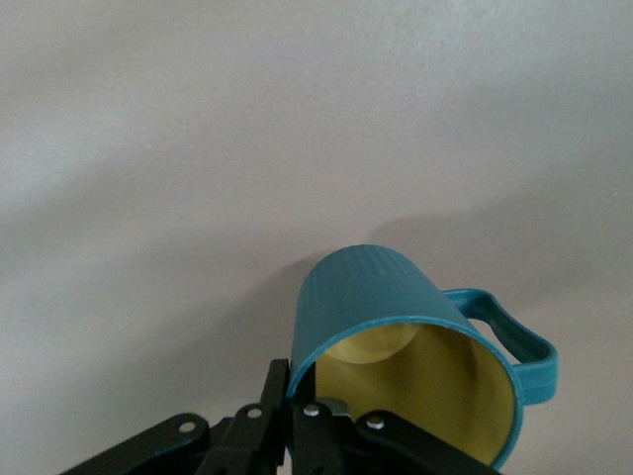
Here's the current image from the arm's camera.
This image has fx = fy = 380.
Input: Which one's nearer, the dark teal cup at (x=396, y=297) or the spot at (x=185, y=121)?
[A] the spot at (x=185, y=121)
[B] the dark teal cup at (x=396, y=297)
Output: [B]
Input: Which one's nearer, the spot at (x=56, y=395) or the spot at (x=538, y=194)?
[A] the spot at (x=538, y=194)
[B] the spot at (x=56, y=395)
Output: [A]
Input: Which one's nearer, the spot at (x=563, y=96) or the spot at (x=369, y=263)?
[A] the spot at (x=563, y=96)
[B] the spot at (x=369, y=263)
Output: [B]
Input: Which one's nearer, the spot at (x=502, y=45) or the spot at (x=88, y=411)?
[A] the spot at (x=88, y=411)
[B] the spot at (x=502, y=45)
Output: [B]
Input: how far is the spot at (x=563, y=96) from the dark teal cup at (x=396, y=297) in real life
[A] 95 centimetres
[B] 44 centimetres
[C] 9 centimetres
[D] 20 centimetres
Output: [D]
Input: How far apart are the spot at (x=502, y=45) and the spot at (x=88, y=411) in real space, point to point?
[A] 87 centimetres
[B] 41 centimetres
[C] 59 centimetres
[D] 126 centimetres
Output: [B]
